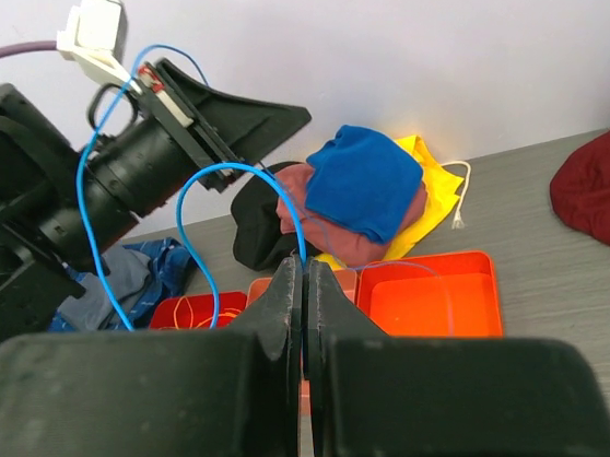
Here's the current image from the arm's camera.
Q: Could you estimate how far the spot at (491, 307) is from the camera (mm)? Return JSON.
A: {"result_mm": 578}
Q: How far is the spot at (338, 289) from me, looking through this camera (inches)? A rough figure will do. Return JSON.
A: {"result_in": 4}
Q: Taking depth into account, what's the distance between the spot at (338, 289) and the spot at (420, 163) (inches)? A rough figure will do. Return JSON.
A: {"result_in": 23}
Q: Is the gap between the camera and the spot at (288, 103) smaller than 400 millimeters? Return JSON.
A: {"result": false}
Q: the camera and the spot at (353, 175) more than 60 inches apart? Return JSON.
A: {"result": false}
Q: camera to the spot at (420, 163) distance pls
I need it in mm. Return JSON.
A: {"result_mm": 668}
